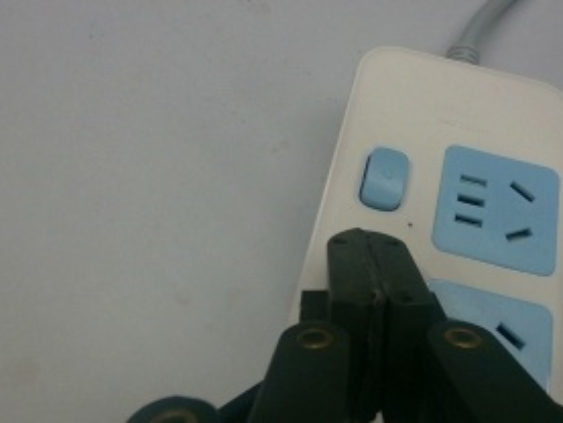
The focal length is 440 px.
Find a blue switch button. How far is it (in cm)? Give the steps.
Pixel: (385, 177)
Opposite edges: (365, 174), (404, 184)
Size in the image = √((404 - 365)² + (184 - 174)²) = 40 px
Real size ≈ 1.1 cm
Depth = focal length × real size / size in the image = 440 × 1.1 / 40 = 12.1 cm
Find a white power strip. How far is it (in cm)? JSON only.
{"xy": [503, 100], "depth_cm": 13.7}
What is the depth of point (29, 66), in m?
0.165
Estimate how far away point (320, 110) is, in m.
0.167
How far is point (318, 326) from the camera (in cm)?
7.3
